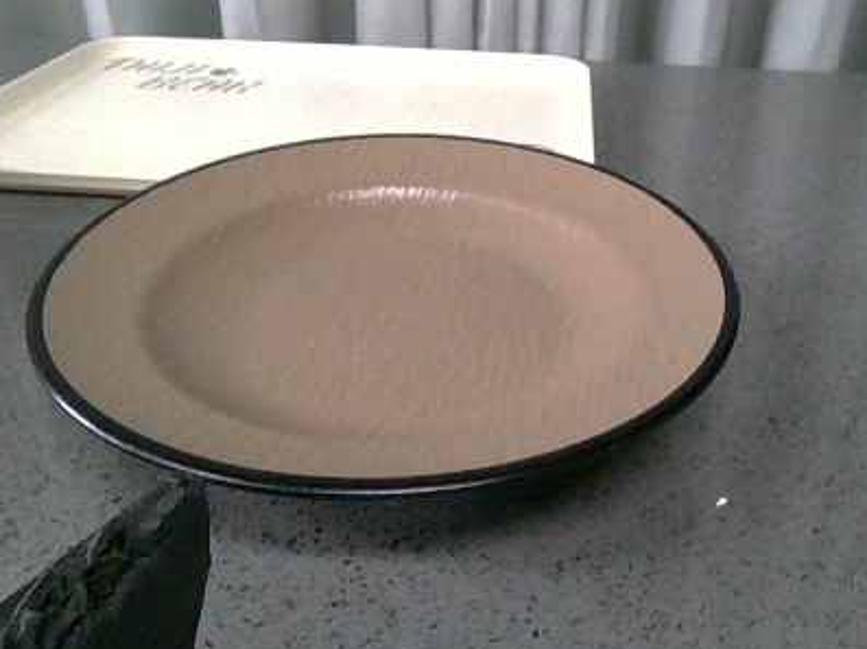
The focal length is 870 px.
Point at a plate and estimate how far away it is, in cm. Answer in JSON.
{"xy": [376, 315], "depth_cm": 30.9}
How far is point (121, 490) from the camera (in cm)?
26.2
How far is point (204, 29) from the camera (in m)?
0.744
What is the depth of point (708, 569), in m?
0.239
